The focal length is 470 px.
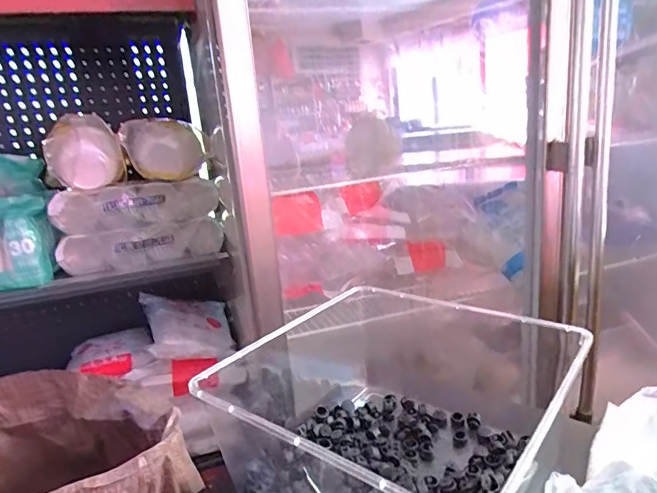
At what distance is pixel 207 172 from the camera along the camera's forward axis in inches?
37.74

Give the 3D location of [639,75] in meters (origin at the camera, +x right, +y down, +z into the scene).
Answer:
(1.544, -0.847, 2.354)

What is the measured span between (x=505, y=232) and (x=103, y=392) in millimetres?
933

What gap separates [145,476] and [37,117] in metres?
0.825

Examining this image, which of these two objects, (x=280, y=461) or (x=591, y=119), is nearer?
(x=280, y=461)

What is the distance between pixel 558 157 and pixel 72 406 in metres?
0.901

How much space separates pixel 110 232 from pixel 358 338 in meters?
0.489

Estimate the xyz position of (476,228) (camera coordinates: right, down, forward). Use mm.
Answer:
(367, -45, 1176)

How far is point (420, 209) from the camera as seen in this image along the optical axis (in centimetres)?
102.3

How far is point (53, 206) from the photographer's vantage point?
32.88 inches

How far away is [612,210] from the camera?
4.188ft

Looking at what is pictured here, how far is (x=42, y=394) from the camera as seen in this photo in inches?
28.35

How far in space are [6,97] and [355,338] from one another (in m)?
0.851

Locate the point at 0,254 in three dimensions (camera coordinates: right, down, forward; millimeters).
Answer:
(-548, 13, 791)

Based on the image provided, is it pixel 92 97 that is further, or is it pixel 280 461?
pixel 92 97

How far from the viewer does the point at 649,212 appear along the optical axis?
4.107 ft

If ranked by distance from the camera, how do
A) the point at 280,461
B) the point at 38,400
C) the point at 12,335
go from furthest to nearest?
1. the point at 12,335
2. the point at 38,400
3. the point at 280,461

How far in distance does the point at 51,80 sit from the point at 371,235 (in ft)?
2.402

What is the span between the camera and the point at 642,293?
1.293m

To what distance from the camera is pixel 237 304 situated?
1222 mm

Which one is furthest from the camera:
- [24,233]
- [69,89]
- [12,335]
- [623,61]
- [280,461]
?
[623,61]

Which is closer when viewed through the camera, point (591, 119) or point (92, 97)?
point (591, 119)

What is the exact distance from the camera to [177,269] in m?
0.899
